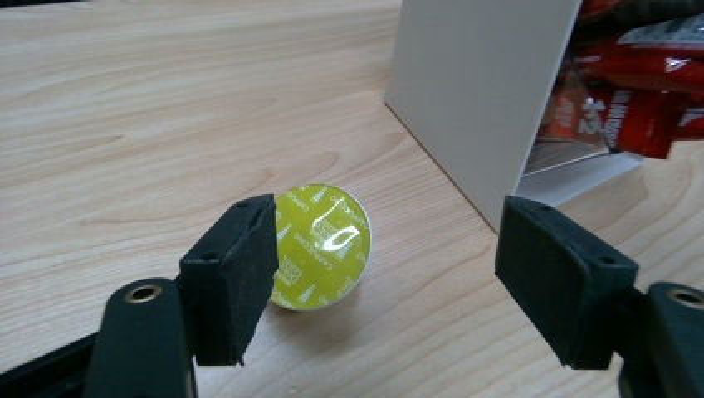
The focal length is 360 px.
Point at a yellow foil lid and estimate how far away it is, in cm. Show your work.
Pixel: (324, 228)
Endpoints: (319, 307), (325, 186)
Apparent size = √((325 - 319)² + (307 - 186)²) = 121 px
Actual size ≈ 5.0 cm
Distance = focal length × actual size / apparent size = 360 × 5.0 / 121 = 14.9 cm
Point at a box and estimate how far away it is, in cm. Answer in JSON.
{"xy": [480, 47], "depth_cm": 16.8}
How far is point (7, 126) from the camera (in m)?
0.21
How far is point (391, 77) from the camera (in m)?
0.24
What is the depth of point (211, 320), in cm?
7.0
